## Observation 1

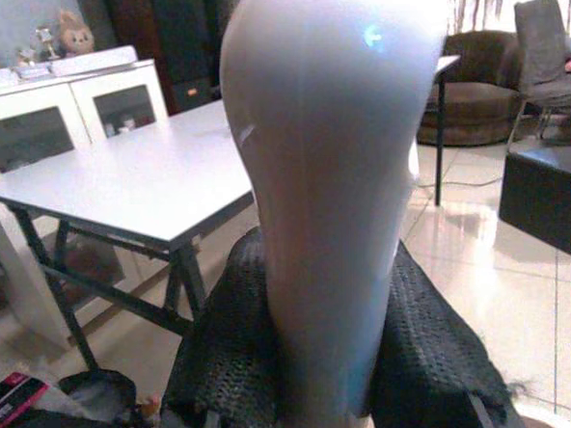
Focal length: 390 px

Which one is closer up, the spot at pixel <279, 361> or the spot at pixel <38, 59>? The spot at pixel <279, 361>.
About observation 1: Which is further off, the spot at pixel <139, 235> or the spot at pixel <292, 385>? The spot at pixel <139, 235>.
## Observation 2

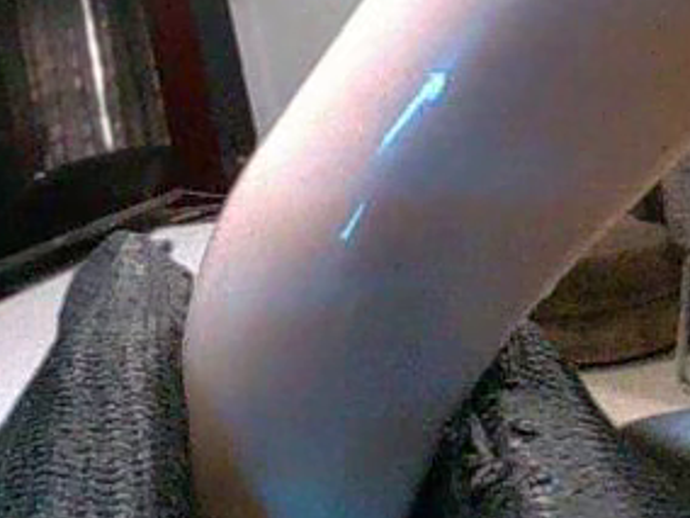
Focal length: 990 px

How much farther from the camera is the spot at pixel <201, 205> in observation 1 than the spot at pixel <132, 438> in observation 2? 493 mm.
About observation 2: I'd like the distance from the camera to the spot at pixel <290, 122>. 75 mm.
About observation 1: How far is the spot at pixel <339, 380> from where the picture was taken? 63 mm.
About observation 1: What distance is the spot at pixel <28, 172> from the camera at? 869 mm.
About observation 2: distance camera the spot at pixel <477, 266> 67 mm.
